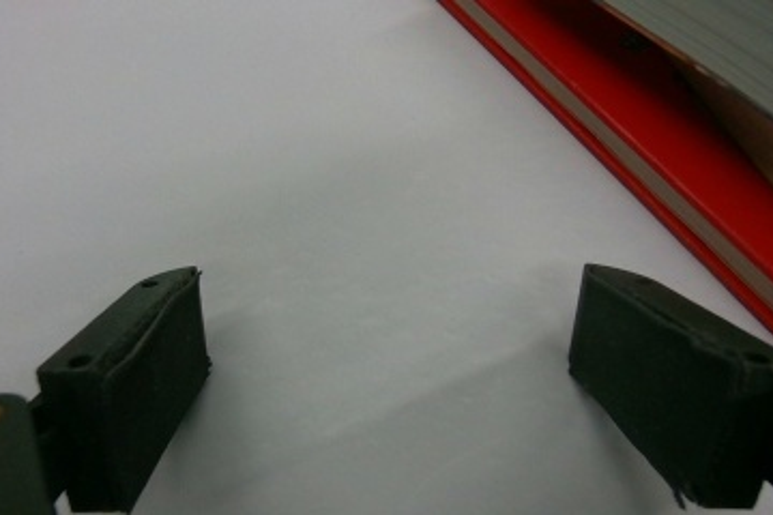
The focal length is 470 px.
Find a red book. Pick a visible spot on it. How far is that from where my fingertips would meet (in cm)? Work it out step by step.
Where the fingertips would meet: at (392, 288), depth ≈ 11.4 cm
Red book: at (604, 80), depth ≈ 12.6 cm
Forward = object depth − fingertip depth = 12.6 − 11.4 = 1.2 cm
Right of the fingertips ≈ 5.9 cm
Down from the fingertips ≈ -5.6 cm
Total distance = √(forward² + right² + down²) = √(1.2² + 5.9² + (-5.6)²) = 8.2 cm
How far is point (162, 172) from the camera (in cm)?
12.8
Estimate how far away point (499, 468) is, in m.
0.091
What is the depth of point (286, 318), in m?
0.107
